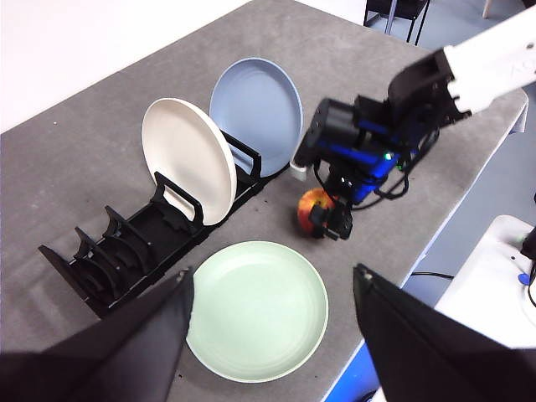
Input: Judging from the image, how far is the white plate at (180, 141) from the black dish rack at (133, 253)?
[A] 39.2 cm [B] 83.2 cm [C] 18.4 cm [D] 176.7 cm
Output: C
